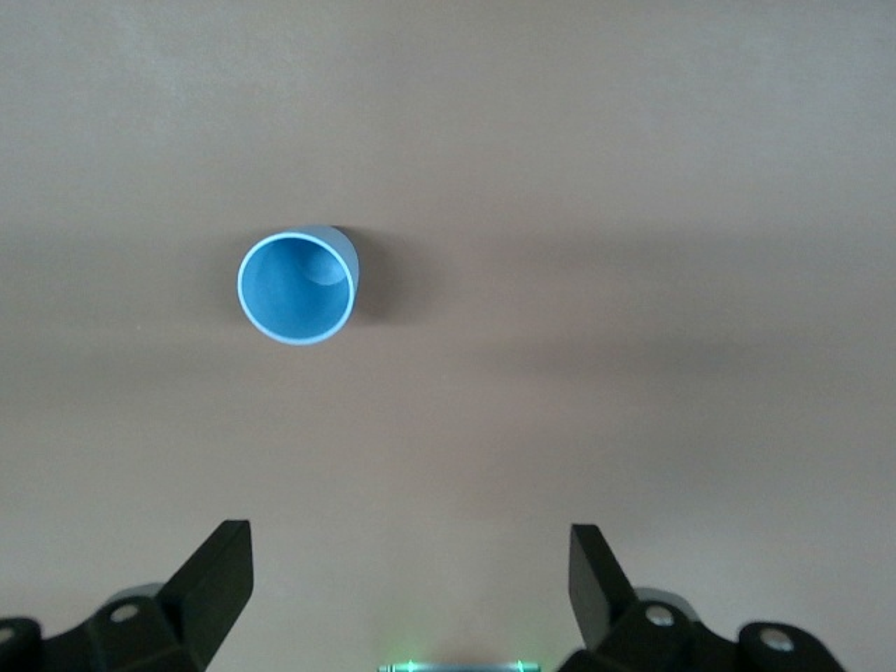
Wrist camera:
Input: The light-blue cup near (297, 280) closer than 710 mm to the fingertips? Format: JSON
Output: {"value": true}
